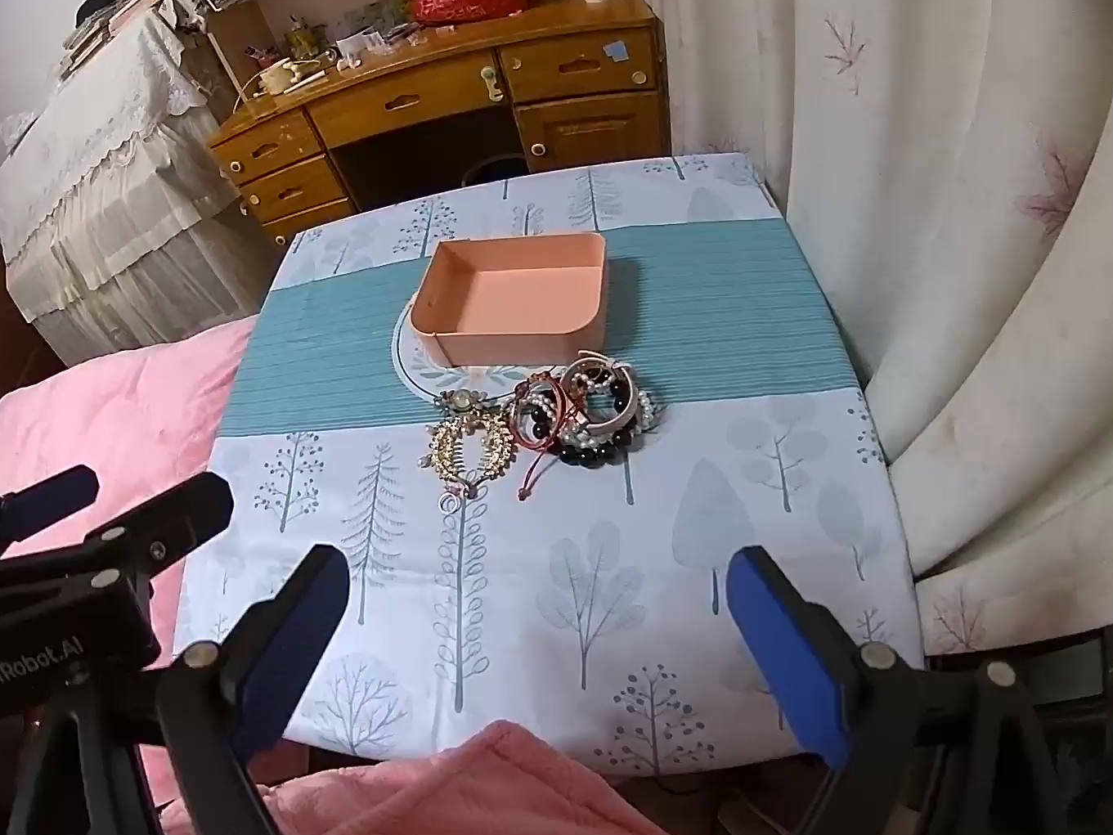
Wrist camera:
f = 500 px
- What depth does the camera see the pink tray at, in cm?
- roughly 50.0 cm
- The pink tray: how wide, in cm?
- roughly 18.7 cm
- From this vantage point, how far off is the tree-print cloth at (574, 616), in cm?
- roughly 33.0 cm
